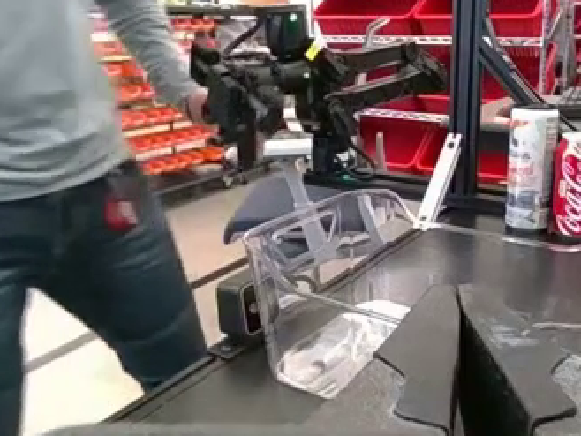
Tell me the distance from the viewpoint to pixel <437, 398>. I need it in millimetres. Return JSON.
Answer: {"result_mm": 63}
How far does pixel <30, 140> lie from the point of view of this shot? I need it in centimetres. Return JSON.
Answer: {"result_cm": 68.0}
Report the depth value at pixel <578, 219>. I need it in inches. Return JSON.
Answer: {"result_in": 25.1}
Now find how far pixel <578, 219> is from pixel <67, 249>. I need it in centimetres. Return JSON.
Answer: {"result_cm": 61.6}
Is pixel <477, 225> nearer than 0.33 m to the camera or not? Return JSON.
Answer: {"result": false}
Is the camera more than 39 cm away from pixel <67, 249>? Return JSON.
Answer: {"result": true}
